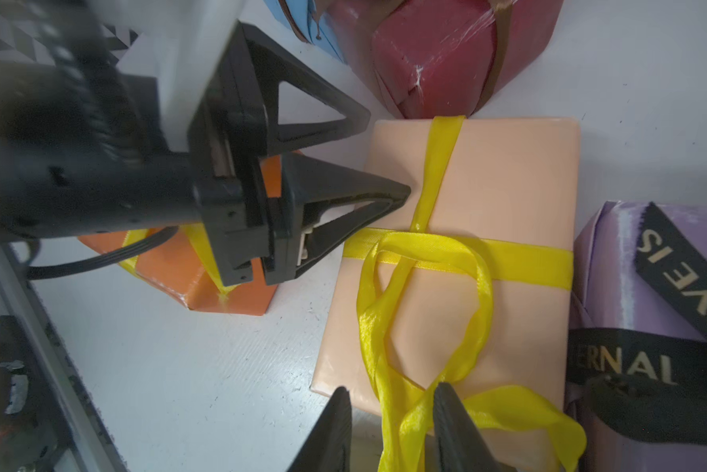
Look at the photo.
required fingertip move to reach the lilac box at column 616, row 301: 10.4 cm right, then 1.4 cm up, then 3.5 cm forward
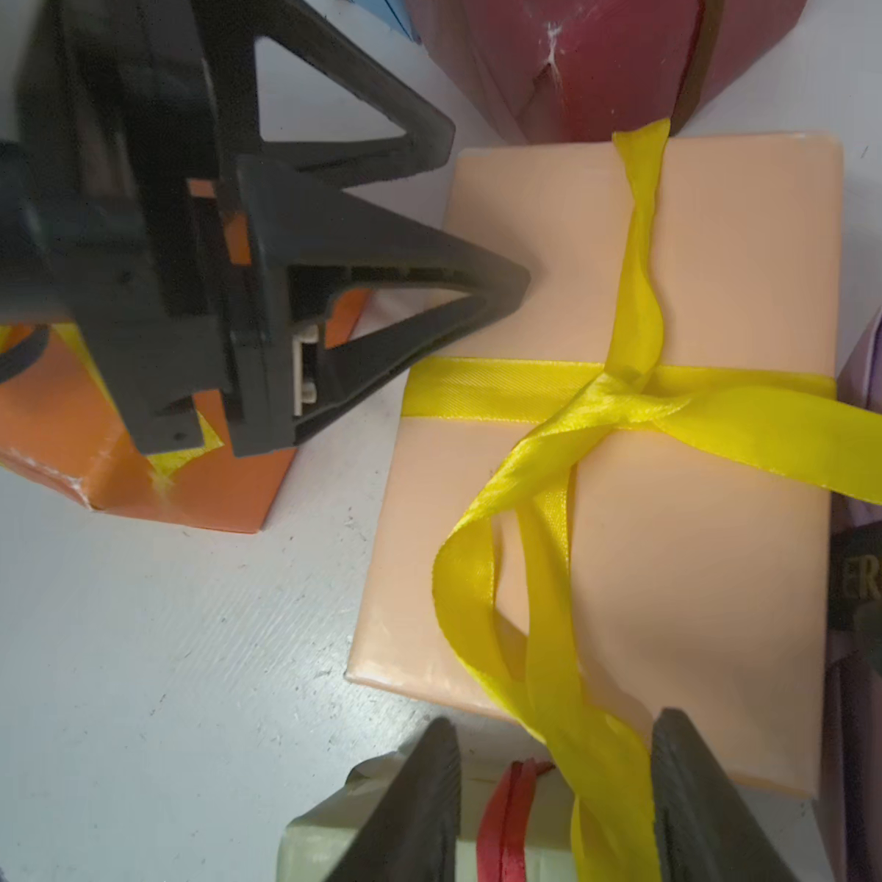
required fingertip move to reach the orange box at column 49, row 427: 15.8 cm left, then 2.4 cm up, then 8.5 cm forward
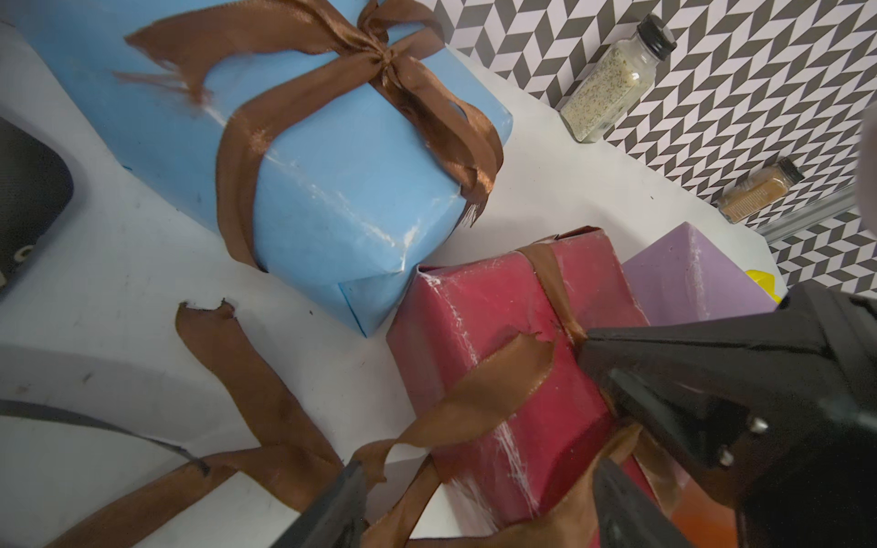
required fingertip move to reach the brown bow at column 190, row 40: 8.7 cm left, then 11.0 cm up, then 6.1 cm forward
